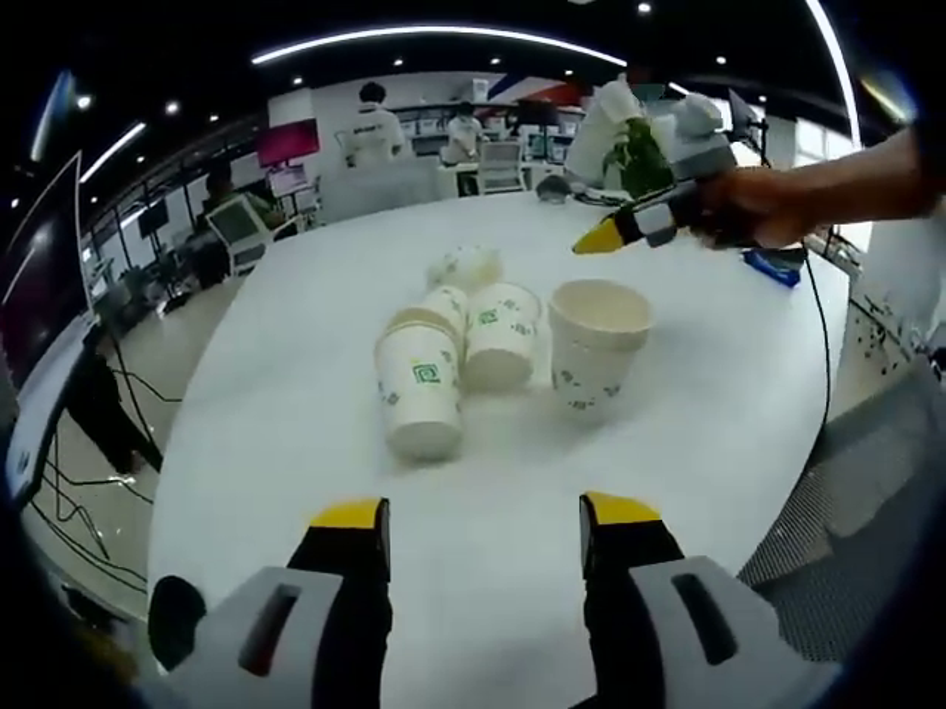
After the white paper cup seen at (416, 355) and the green plant seen at (636, 154) trade places, the white paper cup seen at (416, 355) ends up on which side of where it started in the image, right or left?
Right
Suppose we store range-from-camera for the white paper cup seen at (416, 355) and the green plant seen at (636, 154). Which gets the minimum of the two ranges, the white paper cup seen at (416, 355) or the green plant seen at (636, 154)?
The white paper cup
From the viewpoint of someone looking out from the camera, is the green plant seen at (636, 154) on their right or left?
Right
If detections are sorted by top-left-origin y in descending order, which comes first, the white paper cup seen at (416, 355) or the green plant seen at (636, 154)?
The white paper cup
Scanning this photo from top to bottom, which do you reach first, the green plant seen at (636, 154) or the white paper cup seen at (416, 355)?
The green plant
